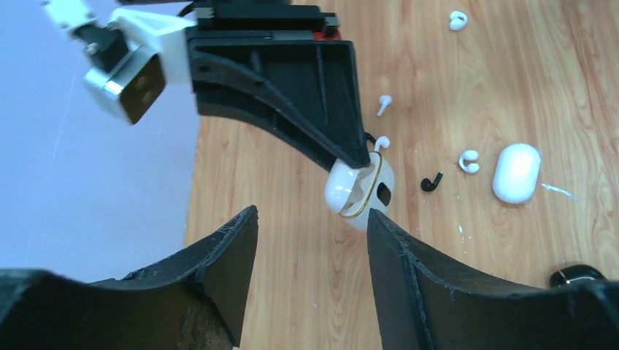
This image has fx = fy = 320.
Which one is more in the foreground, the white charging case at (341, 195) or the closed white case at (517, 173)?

The white charging case

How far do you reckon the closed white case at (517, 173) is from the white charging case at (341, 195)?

9.6in

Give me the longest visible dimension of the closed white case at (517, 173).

2.6in

